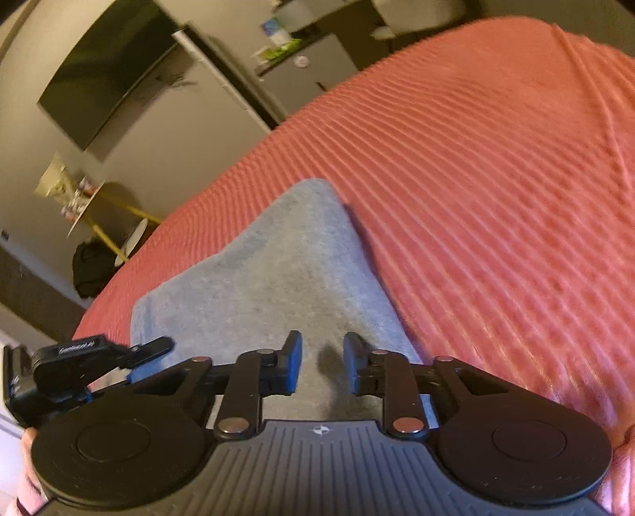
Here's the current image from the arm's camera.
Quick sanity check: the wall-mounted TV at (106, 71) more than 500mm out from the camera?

yes

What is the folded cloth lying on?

The folded cloth is lying on the ribbed bedspread.

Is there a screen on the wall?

Yes, a dark one.

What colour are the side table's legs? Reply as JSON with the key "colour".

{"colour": "yellow"}

